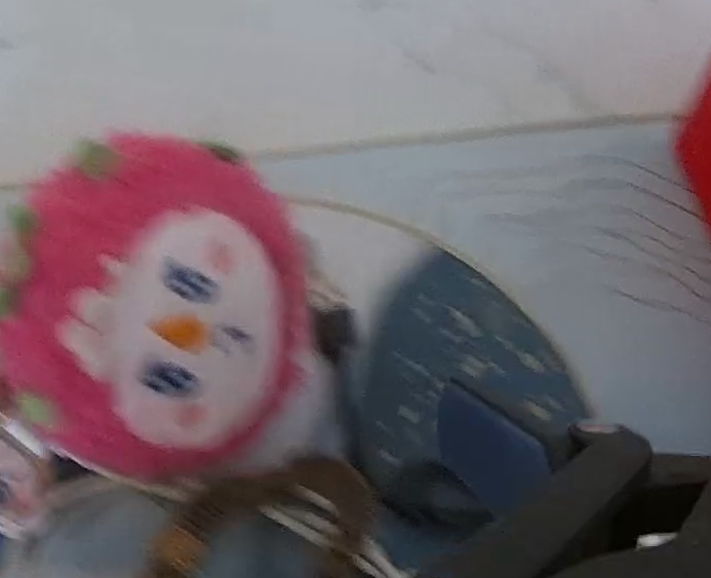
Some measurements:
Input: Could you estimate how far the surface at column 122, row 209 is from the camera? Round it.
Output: 18 cm.
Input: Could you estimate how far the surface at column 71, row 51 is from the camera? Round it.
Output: 32 cm.
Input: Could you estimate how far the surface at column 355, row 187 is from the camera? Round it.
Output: 29 cm.
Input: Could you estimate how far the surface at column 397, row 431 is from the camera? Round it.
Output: 25 cm.
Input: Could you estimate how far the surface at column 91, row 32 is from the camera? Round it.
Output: 32 cm.
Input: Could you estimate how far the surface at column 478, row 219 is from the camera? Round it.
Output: 29 cm.
